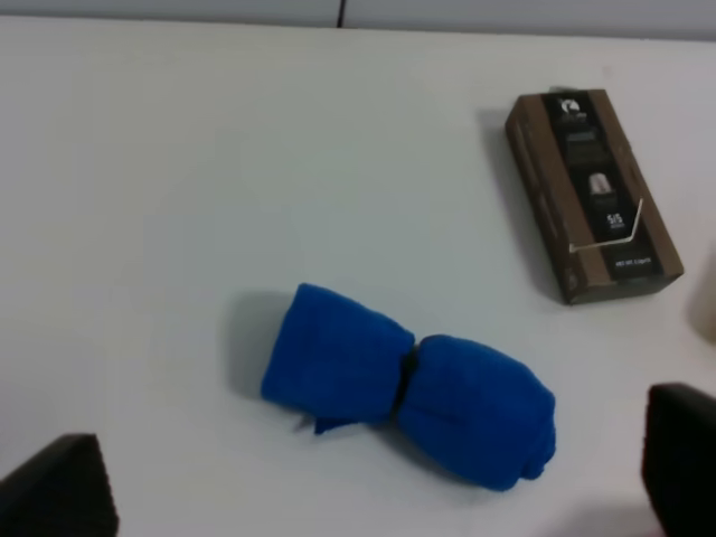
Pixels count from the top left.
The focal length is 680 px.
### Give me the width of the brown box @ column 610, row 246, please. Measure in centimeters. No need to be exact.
It measures about 7 cm.

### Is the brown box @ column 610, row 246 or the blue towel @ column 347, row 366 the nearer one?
The blue towel is closer.

